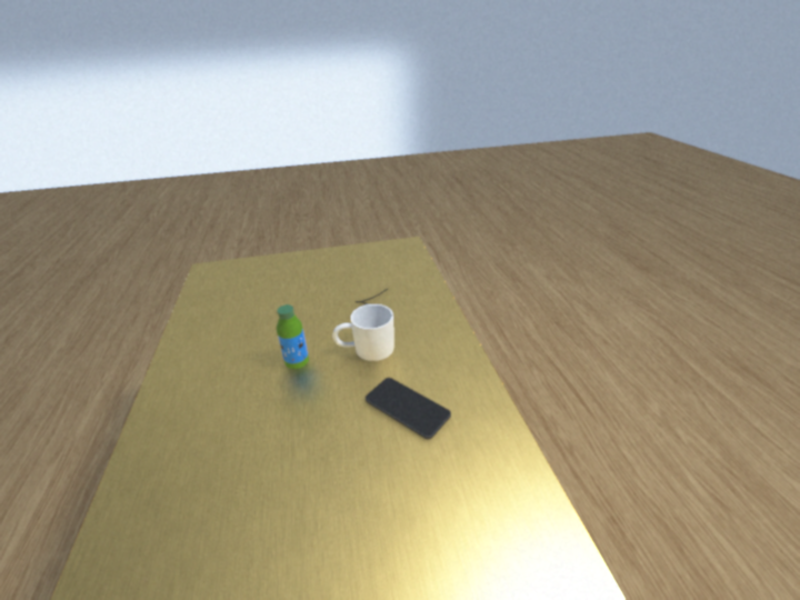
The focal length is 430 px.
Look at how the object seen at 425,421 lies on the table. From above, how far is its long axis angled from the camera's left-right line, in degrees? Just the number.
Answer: 39
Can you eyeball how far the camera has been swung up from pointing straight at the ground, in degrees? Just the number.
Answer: 56
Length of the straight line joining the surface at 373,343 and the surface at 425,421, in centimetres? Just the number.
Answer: 19
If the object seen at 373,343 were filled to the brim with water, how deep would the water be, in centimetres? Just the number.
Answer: 8
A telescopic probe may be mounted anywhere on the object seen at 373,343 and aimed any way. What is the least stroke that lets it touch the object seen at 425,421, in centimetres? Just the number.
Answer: 6
